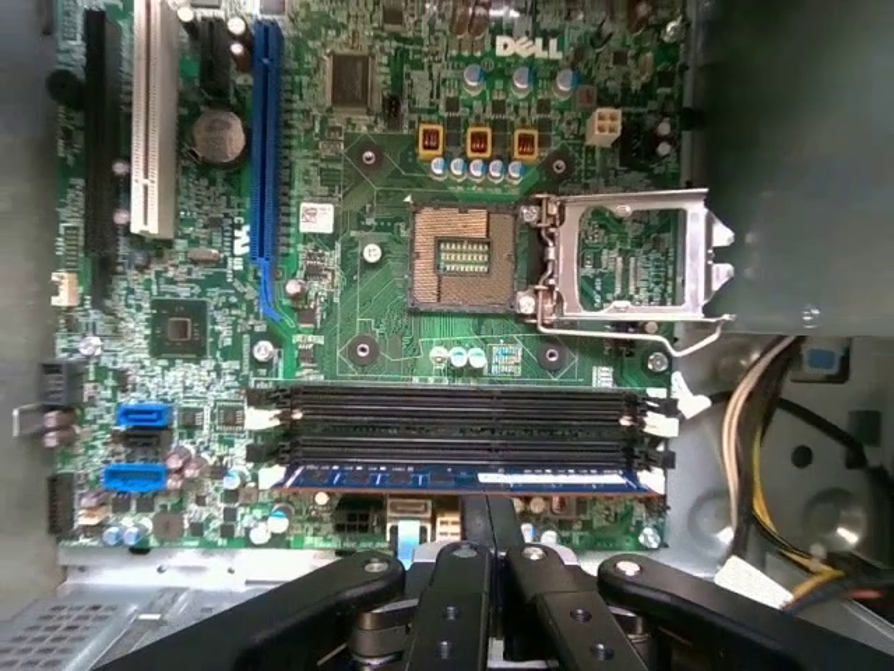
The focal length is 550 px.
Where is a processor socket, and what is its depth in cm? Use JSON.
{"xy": [458, 262], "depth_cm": 21.7}
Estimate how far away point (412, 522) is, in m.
0.201
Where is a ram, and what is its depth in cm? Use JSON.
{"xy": [461, 478], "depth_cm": 20.4}
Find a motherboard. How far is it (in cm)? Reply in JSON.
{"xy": [348, 320], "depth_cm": 21.6}
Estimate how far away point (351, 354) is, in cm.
21.7
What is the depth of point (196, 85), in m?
0.207
